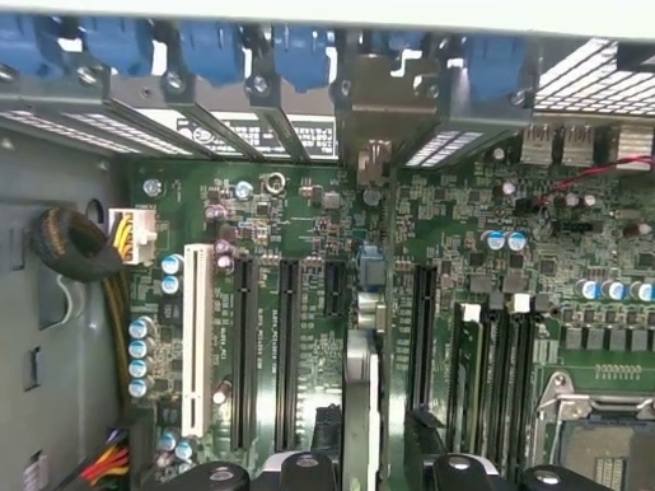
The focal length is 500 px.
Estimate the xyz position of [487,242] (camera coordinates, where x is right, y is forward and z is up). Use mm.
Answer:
(72, 222, 1)

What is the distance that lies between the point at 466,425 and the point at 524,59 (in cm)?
17.3

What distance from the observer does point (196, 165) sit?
231 mm

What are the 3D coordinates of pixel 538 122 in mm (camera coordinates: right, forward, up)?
(86, 202, 50)

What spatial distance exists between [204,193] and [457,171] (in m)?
0.116

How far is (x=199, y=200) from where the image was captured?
23.2 cm

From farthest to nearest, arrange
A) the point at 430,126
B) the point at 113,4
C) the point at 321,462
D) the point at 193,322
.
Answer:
the point at 193,322 → the point at 430,126 → the point at 321,462 → the point at 113,4

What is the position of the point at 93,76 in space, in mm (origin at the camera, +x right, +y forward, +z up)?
(-55, 122, 40)

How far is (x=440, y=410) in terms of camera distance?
9.07 inches

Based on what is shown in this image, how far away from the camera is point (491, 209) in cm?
22.8

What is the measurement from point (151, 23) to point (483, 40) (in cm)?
7.3

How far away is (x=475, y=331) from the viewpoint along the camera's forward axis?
8.82 inches

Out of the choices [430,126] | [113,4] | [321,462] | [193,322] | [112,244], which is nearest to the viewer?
[113,4]

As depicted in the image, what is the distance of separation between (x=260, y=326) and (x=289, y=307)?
1.6cm

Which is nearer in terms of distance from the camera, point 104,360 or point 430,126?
point 430,126

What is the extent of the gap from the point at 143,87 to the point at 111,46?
0.60 inches

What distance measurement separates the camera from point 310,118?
133mm

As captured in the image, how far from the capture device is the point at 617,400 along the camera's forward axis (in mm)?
224

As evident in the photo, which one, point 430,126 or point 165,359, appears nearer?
point 430,126

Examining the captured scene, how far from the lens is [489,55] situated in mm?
105

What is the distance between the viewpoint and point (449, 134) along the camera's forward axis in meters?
0.139

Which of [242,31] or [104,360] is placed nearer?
[242,31]
